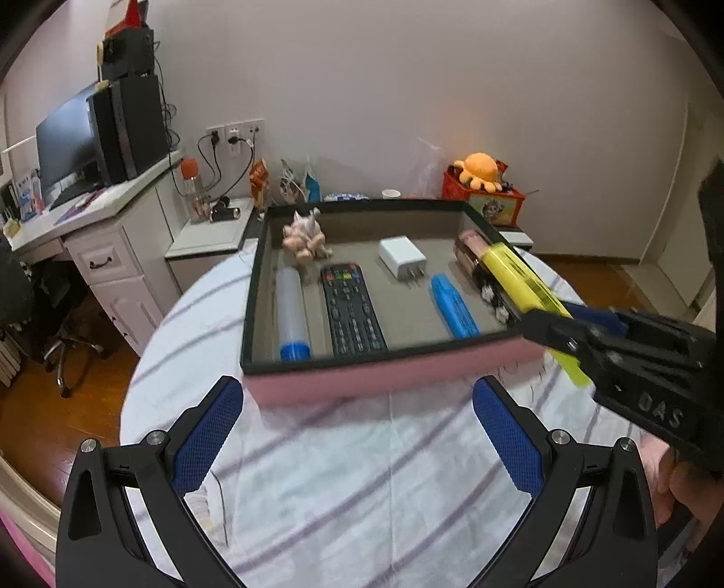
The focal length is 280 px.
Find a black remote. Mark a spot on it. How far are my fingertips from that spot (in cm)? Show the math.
Where the fingertips would meet: pixel (354, 370), depth ~ 13.1 cm
Black remote: pixel (351, 310), depth ~ 25.5 cm
Forward = object depth - fingertip depth = 25.5 - 13.1 = 12.4 cm
Right of the fingertips ~ -0.3 cm
Down from the fingertips ~ -2.3 cm
Straight-line distance = sqrt(forward**2 + right**2 + down**2) = sqrt(12.4**2 + (-0.3)**2 + (-2.3)**2) = 12.6 cm
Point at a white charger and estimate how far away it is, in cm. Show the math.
Position in the image: (403, 258)
Edge pixels: (385, 238), (419, 278)
Span in pixels = sqrt((419 - 385)**2 + (278 - 238)**2) = 52 px
Physical span ~ 6.2 cm
Depth = focal length * physical span / span in pixels = 280 * 6.2 / 52 = 33.4 cm
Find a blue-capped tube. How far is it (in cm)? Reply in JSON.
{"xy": [292, 308], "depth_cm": 24.7}
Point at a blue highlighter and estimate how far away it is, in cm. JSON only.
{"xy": [453, 305], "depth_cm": 26.5}
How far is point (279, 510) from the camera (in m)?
0.14
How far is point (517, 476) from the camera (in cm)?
6.3
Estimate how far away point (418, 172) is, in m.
1.03
